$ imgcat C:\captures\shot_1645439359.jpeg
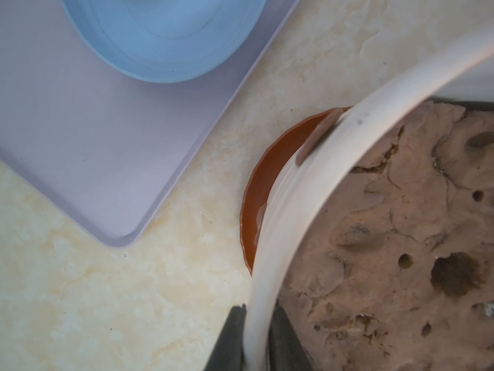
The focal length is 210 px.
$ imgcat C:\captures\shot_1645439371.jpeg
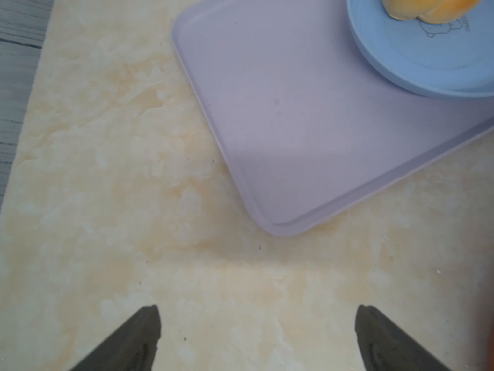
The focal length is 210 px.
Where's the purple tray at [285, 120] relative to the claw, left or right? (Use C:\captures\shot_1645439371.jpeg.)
Hmm, right.
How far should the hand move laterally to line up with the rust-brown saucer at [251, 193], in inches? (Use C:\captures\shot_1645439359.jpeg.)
For the rust-brown saucer at [251, 193]: 0.1in right.
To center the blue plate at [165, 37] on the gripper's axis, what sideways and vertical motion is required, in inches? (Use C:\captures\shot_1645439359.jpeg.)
3.1in left and 4.5in up.
